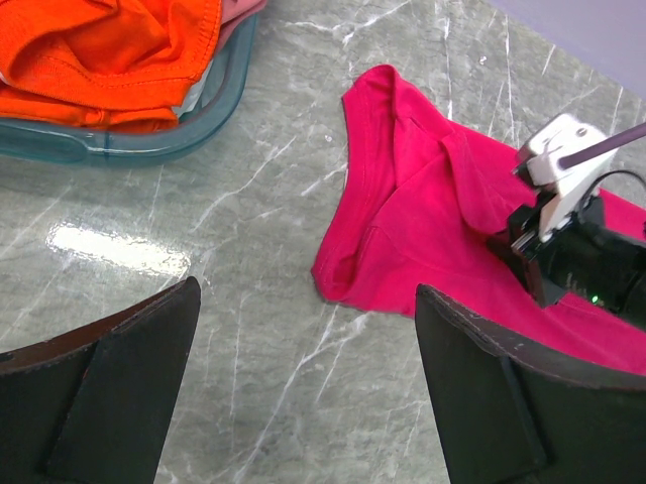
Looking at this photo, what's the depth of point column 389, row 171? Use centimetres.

39.5

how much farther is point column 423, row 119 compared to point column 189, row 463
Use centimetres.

11.7

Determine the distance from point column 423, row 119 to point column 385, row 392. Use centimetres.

27.8

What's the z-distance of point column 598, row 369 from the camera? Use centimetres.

7.2

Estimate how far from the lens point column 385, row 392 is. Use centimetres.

36.8

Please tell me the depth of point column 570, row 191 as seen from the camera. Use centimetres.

26.5

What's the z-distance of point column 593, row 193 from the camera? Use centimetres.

29.7

